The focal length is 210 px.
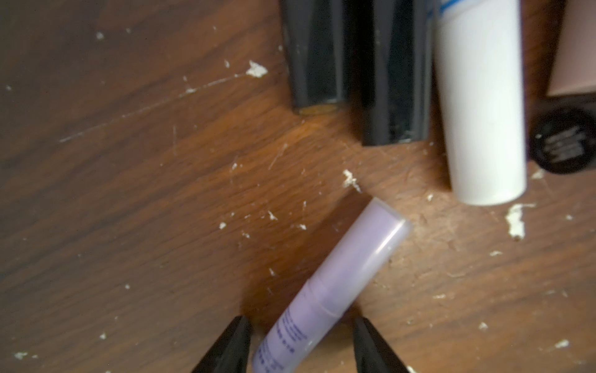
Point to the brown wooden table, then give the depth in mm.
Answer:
(128, 193), 85 mm

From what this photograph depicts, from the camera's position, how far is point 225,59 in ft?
0.243

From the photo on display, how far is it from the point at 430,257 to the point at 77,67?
5.97 inches

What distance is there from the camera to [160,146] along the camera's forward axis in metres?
0.081

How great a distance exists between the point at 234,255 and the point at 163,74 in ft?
0.227

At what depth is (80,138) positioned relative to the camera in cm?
8.1

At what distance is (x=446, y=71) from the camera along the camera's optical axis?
6.5cm

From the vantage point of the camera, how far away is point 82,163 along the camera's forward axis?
0.083m

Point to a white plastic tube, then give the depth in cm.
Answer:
(480, 107), 6.3 cm

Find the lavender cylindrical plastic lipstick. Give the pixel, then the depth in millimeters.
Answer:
[355,259], 71 millimeters

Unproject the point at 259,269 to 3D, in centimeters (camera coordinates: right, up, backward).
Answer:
(-1.7, -2.7, -9.1)

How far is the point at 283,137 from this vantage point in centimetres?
7.9

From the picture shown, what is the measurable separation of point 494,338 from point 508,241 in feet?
0.153

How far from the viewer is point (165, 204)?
86 mm

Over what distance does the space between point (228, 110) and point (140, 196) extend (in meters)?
0.049

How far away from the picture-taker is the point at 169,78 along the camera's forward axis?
2.98 inches

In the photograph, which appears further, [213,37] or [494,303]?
[494,303]

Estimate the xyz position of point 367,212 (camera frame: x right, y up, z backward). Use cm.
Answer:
(2.4, -0.3, -7.4)
